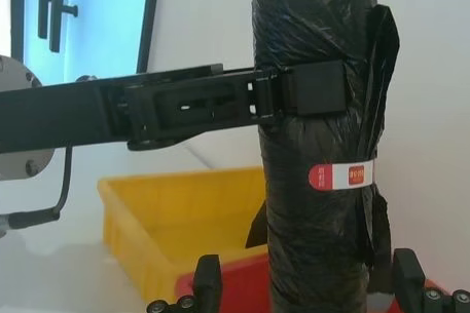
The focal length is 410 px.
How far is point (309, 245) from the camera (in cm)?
15.8
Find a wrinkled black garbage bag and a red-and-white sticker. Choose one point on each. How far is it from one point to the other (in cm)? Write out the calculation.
Wrinkled black garbage bag: at (328, 237), depth ≈ 15.6 cm
Red-and-white sticker: at (337, 175), depth ≈ 14.8 cm
Difference across the image ≈ 2.4 cm
Depth difference = 15.6 - 14.8 = 0.8 cm
Straight-line distance = sqrt(difference across the image^2 + depth difference^2) = sqrt(2.4^2 + 0.8^2) = 2.5 cm
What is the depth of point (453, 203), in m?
0.40
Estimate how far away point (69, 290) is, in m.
0.37
